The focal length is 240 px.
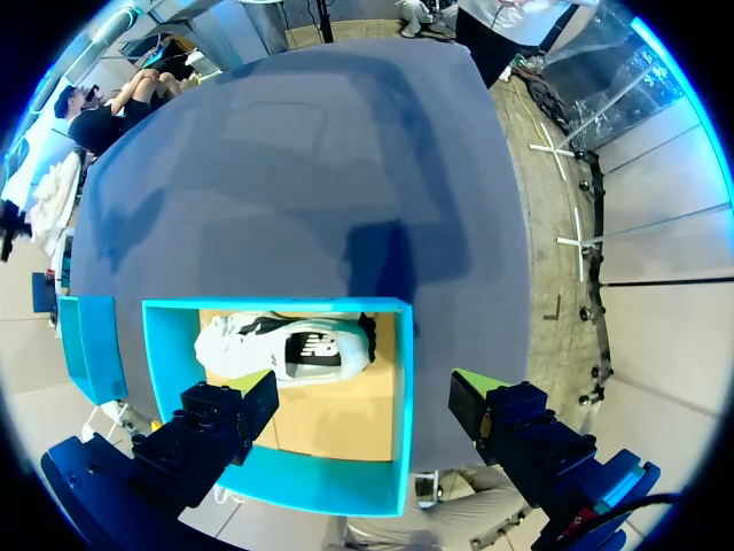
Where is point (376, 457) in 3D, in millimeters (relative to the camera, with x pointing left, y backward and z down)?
(-20, -344, 310)

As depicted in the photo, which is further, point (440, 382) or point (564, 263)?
point (564, 263)

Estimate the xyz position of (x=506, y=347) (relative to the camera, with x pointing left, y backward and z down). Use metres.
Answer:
(-0.237, -0.347, 0.111)

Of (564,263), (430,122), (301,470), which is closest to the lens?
(301,470)

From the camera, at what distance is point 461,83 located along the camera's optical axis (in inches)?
14.52

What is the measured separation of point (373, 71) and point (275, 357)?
1.865 feet

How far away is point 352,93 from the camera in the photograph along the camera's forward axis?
381 mm

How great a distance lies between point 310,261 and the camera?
14.61 inches

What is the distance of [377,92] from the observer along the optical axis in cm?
37.8

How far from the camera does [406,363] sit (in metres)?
0.22

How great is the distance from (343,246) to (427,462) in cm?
41.3

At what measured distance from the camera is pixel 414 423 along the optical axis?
13.79 inches

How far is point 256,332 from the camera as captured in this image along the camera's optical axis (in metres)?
0.29

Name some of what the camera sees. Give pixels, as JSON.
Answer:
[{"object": "white-and-black sneaker", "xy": [287, 348]}]

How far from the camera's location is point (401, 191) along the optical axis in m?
0.37

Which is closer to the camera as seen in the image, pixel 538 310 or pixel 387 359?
pixel 387 359

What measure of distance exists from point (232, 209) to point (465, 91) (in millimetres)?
534

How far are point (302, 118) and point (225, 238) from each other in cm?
27.1
